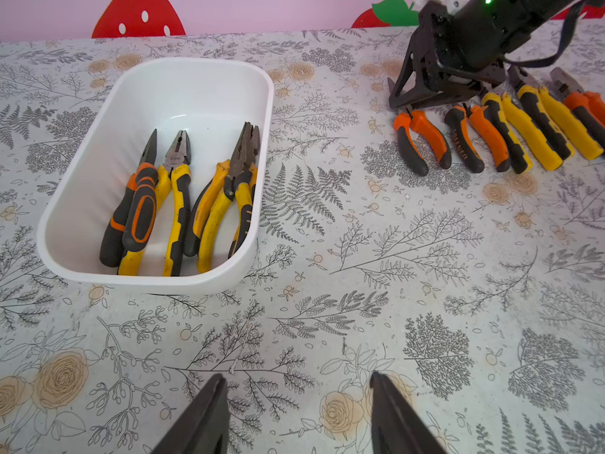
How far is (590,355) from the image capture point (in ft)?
0.680

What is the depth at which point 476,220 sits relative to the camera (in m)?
0.269

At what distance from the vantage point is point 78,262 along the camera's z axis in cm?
21.5

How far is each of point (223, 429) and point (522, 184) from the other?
0.358 m

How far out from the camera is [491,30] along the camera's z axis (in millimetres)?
219

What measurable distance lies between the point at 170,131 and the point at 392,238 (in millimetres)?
286

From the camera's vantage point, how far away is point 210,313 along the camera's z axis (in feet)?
0.750

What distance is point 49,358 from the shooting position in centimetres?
21.3

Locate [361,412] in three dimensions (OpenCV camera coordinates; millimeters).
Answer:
(45, 131, 193)

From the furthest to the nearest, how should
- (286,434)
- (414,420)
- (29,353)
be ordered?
1. (29,353)
2. (286,434)
3. (414,420)

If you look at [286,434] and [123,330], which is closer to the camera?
[286,434]

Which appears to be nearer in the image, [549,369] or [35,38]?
[549,369]

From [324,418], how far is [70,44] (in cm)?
60.7

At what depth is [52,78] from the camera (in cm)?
38.9

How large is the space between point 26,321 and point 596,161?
61.2 centimetres

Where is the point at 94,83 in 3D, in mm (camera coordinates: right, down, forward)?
(-296, -192, 383)

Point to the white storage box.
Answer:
[193, 62]

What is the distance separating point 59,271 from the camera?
180 millimetres
